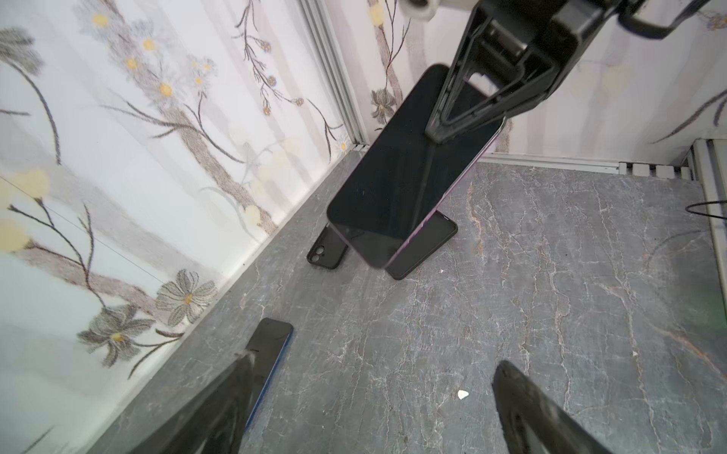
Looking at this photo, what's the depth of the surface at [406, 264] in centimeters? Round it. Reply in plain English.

Roughly 45 centimetres.

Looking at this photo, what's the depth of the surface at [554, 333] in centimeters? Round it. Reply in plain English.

Roughly 32 centimetres.

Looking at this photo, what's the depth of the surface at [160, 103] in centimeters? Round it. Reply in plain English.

Roughly 44 centimetres.

